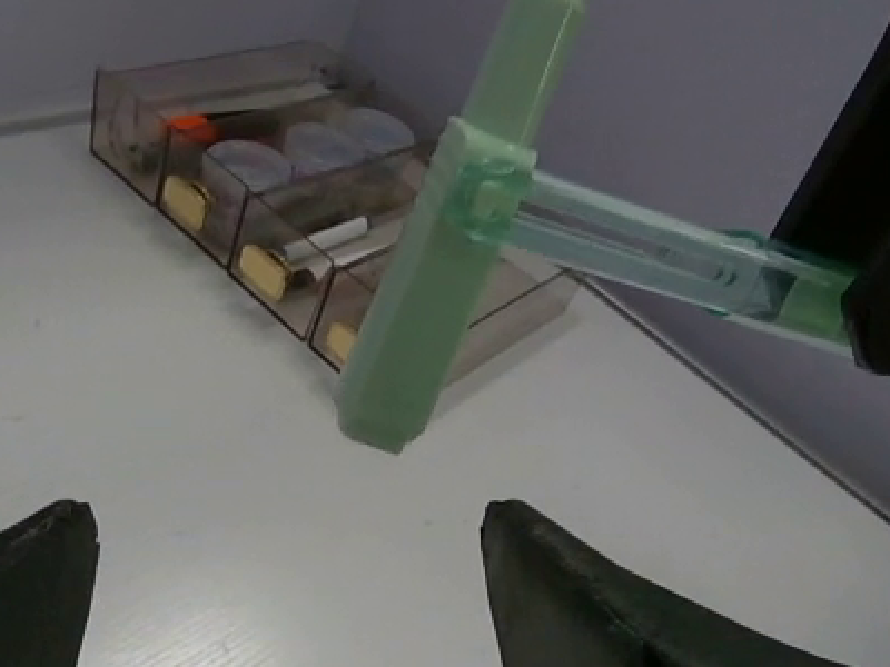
Prompt: Give the lateral move that would center the gripper on the pale green highlighter seen at x=483, y=198. Reply in plain English.
Response: Around 1.1 in right.

Prompt: How far forward along the gripper's pointing direction does the pale green highlighter seen at x=483, y=198 sit relative to the gripper's fingertips? Reply in plain English.
Response: 0.6 in or so.

